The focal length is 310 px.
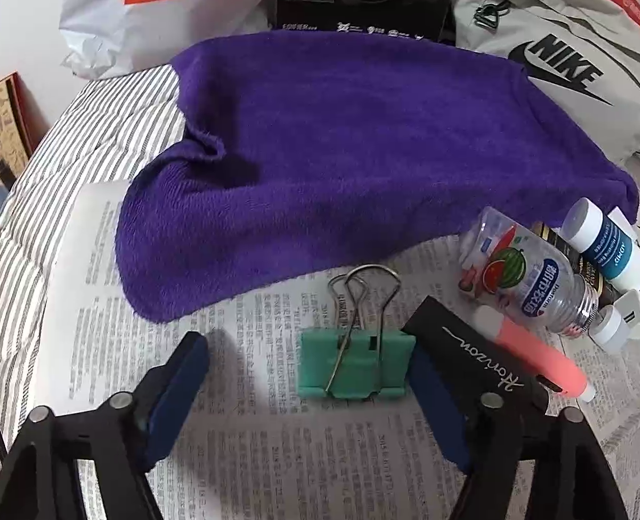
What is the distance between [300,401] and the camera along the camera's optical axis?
109mm

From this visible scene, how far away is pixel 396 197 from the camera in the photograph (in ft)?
0.406

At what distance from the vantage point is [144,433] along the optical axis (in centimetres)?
5.9

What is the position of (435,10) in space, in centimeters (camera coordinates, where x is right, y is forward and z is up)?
(14.7, 27.3, 30.4)

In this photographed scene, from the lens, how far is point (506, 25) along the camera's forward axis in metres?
0.249

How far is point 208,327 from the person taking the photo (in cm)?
12.1

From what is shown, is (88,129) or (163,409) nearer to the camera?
(163,409)

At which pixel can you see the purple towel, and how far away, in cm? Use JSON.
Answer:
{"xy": [337, 146], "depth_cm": 18.2}

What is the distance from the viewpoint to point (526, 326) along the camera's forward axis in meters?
0.123

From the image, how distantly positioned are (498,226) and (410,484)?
0.110 meters

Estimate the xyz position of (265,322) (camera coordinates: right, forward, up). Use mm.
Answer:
(-22, 126, -26)

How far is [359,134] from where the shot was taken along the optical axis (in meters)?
0.191

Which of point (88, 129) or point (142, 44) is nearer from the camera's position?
point (88, 129)

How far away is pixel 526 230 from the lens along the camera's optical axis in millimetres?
118

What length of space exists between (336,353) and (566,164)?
0.907ft

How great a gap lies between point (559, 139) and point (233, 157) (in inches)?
11.60

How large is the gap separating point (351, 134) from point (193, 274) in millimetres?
135

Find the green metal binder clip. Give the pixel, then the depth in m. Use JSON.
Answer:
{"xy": [355, 362], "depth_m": 0.107}

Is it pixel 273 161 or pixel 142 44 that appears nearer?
pixel 273 161
